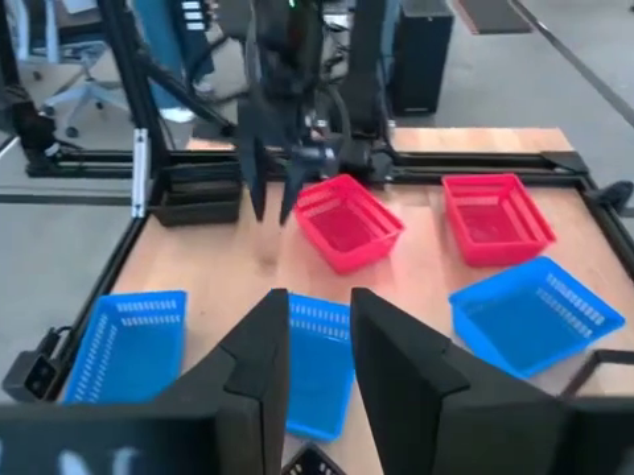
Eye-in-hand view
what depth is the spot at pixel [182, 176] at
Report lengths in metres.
Estimated at 0.777 m.
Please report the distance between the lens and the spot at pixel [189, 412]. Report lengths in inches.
Maybe 1.3 in.
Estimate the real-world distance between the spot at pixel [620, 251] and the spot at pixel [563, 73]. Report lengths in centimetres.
Around 309.5 cm, point to point.
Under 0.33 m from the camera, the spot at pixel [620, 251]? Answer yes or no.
no
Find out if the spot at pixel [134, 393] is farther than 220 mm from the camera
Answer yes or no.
yes
